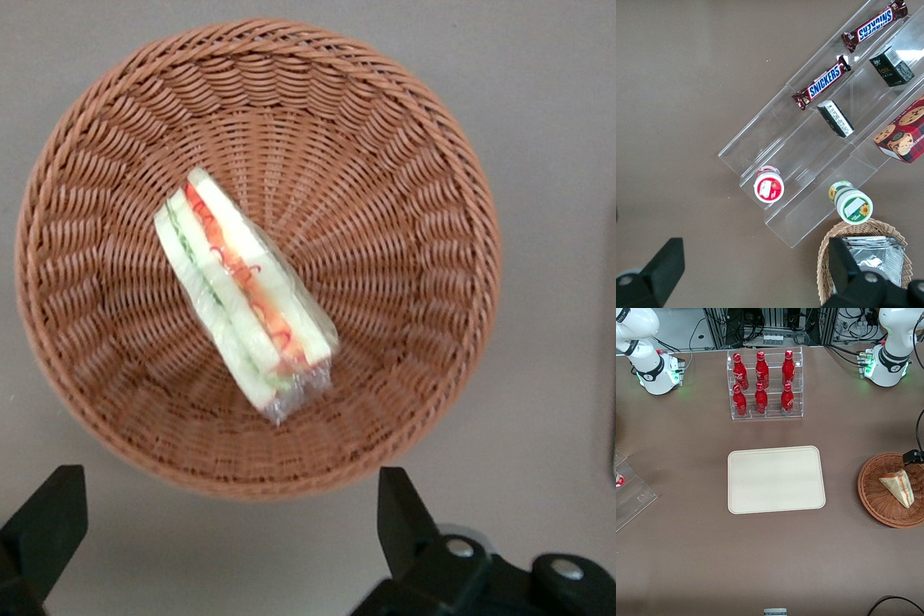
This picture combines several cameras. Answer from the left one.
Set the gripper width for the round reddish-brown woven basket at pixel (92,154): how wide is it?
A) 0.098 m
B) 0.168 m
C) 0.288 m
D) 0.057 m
C)
